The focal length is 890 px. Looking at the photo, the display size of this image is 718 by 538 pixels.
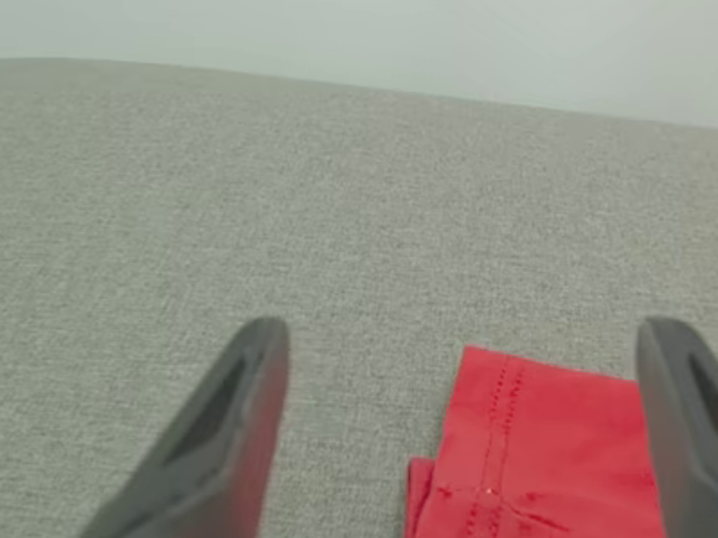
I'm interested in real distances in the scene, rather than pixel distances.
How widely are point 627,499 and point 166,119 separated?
0.278m

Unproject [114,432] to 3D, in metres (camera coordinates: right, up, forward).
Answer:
(-0.066, -0.044, 0.244)

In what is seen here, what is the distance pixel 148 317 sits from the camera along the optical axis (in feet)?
0.924

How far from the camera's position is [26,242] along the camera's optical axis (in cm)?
31.7

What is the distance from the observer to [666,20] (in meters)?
0.573

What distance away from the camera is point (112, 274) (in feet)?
0.988

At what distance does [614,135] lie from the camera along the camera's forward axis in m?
0.418

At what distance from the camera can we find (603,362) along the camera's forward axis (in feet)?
0.867

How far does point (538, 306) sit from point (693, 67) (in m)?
0.378

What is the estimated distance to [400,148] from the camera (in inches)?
15.10

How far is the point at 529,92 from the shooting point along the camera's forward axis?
61.5 cm

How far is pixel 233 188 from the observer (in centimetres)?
34.8

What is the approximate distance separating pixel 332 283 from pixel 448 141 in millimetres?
126

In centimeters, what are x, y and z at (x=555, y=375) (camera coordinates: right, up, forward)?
(5.5, -3.0, 24.6)

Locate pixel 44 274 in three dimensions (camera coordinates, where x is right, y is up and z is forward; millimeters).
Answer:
(-104, -2, 302)

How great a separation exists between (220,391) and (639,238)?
25.9 centimetres

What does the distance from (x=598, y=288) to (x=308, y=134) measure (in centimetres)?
15.8
